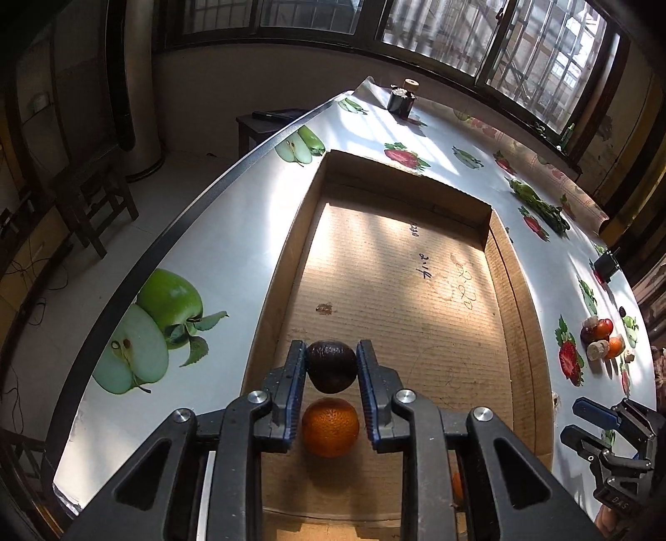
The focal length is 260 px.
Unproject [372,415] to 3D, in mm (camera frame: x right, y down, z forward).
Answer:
(13, 43, 72)

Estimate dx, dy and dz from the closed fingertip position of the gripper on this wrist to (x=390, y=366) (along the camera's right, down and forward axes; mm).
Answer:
(39, 22, 30)

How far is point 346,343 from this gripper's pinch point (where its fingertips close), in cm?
3.6

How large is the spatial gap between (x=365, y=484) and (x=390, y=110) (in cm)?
66.5

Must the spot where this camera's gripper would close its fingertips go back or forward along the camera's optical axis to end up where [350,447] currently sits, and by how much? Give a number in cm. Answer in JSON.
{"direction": "back", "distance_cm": 2.7}

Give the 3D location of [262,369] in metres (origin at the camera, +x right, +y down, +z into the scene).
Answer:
(-0.037, 0.047, 0.127)

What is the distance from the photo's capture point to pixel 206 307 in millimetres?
155

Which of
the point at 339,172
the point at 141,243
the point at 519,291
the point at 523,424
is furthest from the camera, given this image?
the point at 141,243

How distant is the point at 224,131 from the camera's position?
1324mm

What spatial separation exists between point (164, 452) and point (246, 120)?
124.6 centimetres

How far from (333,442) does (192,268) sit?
0.458 feet

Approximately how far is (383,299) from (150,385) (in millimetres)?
173

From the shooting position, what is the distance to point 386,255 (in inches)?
8.50

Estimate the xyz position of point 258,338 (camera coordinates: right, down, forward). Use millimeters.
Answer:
(-36, 29, 121)

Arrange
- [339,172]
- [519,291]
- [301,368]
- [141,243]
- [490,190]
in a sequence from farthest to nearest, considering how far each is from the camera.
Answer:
[141,243]
[490,190]
[339,172]
[519,291]
[301,368]

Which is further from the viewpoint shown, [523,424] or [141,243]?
[141,243]

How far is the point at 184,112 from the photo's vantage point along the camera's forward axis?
1209mm

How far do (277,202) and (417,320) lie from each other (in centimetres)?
15.8

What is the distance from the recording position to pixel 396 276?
205 millimetres

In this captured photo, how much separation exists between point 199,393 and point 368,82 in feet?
2.264

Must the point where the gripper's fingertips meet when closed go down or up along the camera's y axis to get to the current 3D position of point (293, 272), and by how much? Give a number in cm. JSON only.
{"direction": "up", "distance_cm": 4.1}

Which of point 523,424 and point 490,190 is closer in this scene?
point 523,424

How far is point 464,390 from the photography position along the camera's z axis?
0.158m

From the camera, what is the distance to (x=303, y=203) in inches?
7.40

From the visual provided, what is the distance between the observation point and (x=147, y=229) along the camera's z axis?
108.4cm

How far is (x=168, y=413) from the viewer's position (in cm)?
11.2

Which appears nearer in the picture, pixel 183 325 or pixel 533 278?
pixel 183 325
